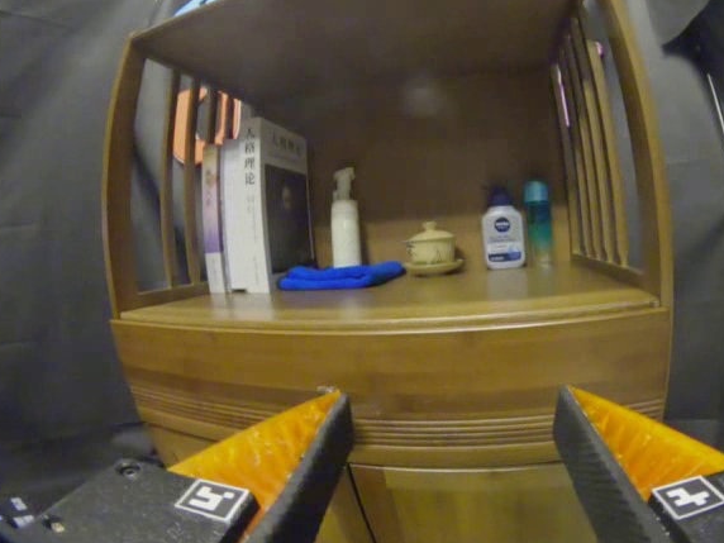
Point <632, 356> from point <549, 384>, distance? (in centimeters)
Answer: 6.7cm
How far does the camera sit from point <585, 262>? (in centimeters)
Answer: 47.1cm
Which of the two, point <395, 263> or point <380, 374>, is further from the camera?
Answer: point <395, 263>
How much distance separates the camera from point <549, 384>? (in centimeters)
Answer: 26.9cm
